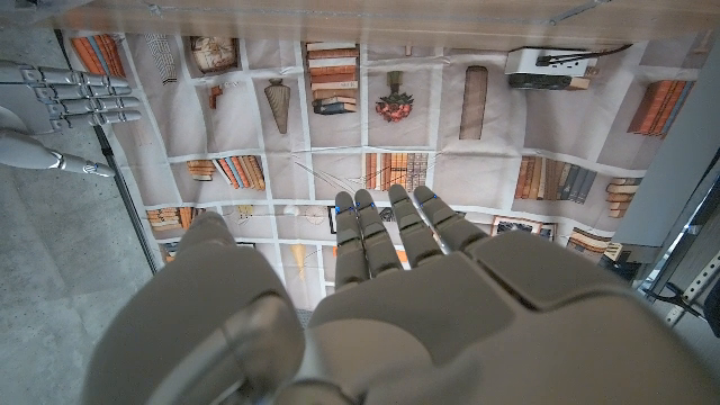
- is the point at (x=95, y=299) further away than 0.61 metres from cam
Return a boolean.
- true
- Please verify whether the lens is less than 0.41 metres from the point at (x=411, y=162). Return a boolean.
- false
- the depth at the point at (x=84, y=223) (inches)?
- 35.6 inches
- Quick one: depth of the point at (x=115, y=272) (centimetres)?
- 103.1 centimetres
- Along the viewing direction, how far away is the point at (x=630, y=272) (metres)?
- 1.537 metres
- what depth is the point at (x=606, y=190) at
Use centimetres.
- 63.8 centimetres
